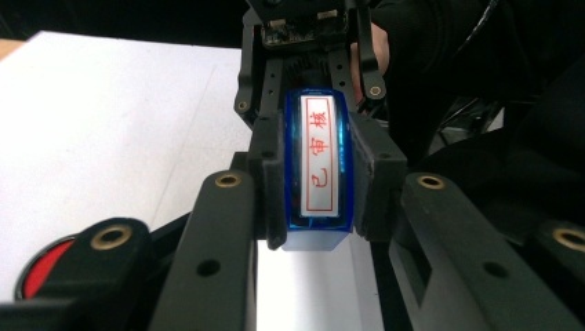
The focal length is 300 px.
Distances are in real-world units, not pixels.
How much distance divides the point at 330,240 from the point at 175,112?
1.069ft

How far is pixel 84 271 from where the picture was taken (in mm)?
54

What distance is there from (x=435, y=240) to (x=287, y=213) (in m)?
0.053

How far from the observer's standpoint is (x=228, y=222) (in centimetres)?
6.5

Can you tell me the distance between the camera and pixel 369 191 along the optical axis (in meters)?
0.089

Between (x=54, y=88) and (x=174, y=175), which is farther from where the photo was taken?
(x=54, y=88)

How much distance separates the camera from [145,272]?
0.210 feet

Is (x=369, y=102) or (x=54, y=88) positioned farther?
(x=54, y=88)

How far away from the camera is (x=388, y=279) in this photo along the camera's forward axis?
25.1 cm

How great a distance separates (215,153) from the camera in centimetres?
33.6

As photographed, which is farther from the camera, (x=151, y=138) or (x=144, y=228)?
(x=151, y=138)

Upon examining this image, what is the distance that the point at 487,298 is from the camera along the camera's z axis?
0.155 feet

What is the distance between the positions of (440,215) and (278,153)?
4.6 centimetres

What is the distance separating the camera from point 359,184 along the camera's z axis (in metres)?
0.098

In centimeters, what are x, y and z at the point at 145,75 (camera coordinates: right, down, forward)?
(-21.2, -13.1, 43.4)

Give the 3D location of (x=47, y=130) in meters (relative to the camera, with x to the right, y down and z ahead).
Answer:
(-0.281, -0.040, 0.342)

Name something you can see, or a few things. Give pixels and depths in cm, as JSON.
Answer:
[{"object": "blue translucent stamp", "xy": [316, 166], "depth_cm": 10.6}]

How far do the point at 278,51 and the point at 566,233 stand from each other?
149 mm
